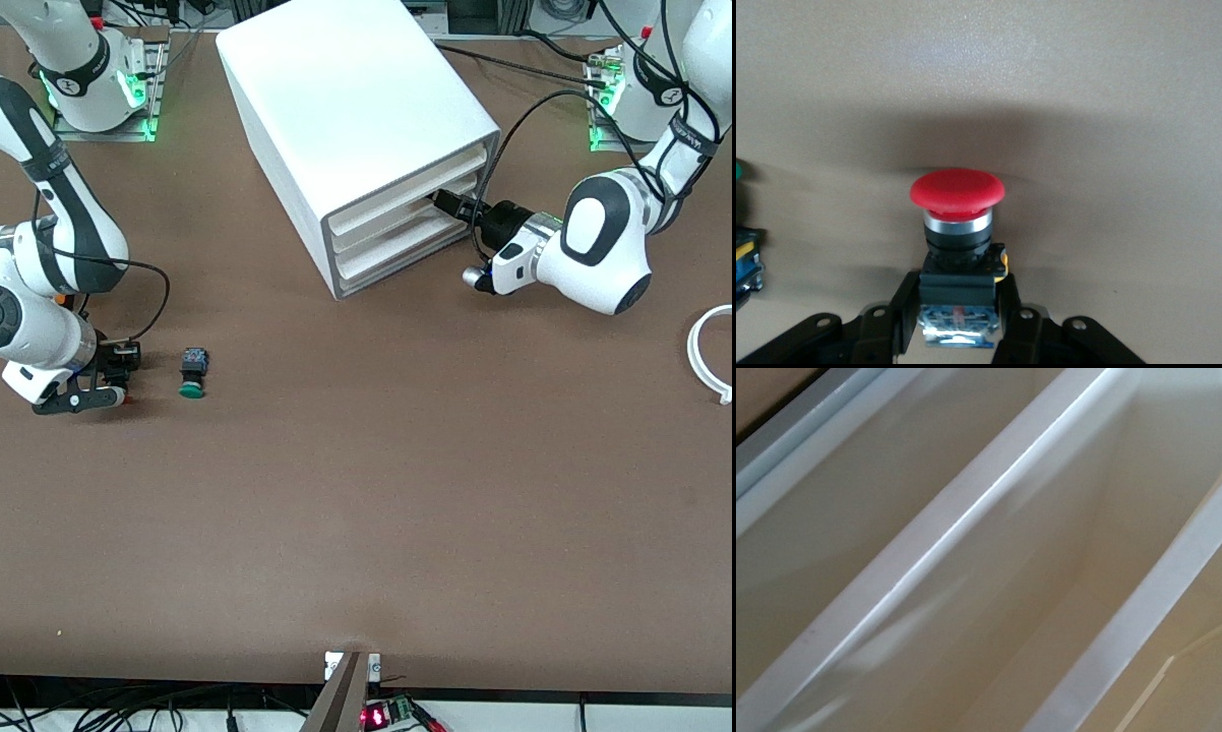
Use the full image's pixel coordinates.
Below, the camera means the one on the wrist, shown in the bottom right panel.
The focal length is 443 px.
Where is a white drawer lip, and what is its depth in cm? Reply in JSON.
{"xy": [1124, 636], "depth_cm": 13.2}
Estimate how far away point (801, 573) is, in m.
0.200
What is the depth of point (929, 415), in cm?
19.8
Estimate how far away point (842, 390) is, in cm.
17.2
